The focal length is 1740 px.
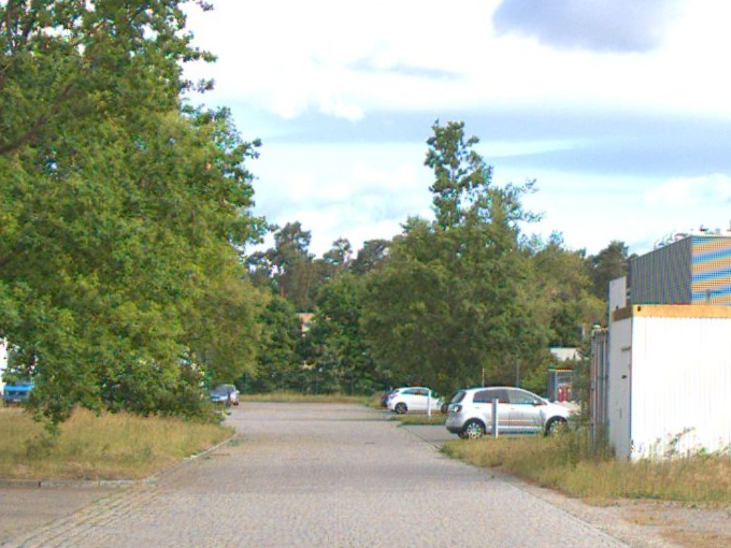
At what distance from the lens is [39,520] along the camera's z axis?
19.9 m

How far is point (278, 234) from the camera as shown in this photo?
29.2 m

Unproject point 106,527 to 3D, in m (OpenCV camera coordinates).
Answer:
(-2.93, 2.73, 19.64)

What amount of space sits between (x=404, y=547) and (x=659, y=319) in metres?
12.4

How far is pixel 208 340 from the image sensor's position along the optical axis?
2106 inches

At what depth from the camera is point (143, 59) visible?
2850 centimetres

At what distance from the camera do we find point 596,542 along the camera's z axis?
57.0 ft

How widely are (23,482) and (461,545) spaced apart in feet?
39.2

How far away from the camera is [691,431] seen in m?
28.1

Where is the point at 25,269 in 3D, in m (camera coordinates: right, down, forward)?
(-5.26, -0.06, 27.13)

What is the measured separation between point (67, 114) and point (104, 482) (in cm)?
750

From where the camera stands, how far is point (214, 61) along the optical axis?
3039 centimetres

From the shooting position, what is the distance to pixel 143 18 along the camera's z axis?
2928cm

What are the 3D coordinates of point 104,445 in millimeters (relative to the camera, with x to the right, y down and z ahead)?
(-5339, 3349, 35632)

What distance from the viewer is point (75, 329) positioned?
2752cm

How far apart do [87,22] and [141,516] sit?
973 cm
